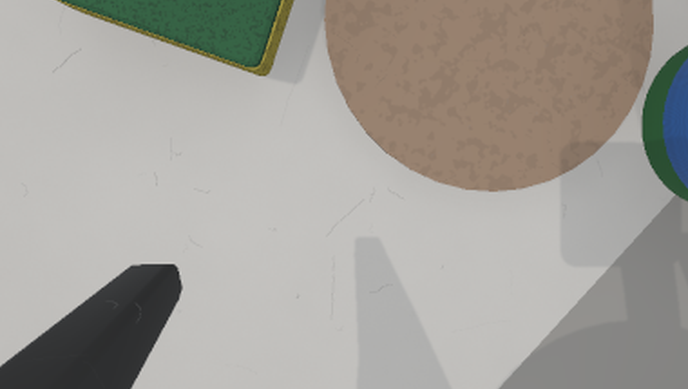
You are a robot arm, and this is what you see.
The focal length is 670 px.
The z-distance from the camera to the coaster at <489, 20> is 19.4 centimetres.
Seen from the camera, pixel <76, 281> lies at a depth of 20.6 centimetres.
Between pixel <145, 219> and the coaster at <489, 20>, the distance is 11.6 centimetres.
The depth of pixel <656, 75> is 19.9 centimetres.
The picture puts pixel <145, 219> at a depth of 20.4 centimetres.
